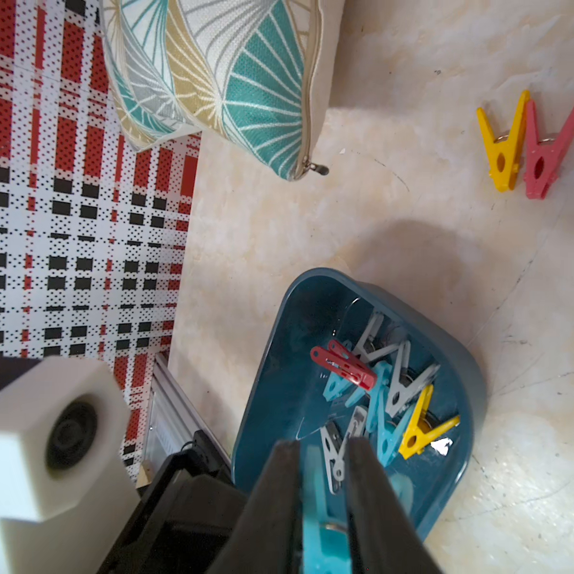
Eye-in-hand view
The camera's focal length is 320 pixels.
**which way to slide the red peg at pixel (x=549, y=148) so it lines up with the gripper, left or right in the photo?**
left

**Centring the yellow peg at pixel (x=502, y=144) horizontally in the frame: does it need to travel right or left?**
left

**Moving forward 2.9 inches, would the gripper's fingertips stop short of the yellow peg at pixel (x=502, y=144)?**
yes

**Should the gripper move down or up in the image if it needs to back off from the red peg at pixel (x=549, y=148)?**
down

